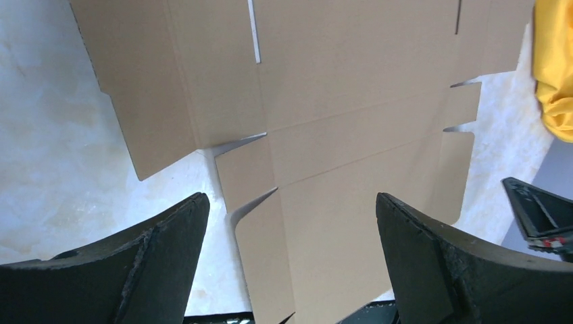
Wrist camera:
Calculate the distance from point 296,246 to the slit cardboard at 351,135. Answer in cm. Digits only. 13.9
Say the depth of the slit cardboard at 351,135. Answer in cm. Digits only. 32.1
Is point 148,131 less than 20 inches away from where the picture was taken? Yes
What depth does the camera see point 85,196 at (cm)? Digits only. 20.7
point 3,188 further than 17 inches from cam No
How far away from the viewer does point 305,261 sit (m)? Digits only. 0.346
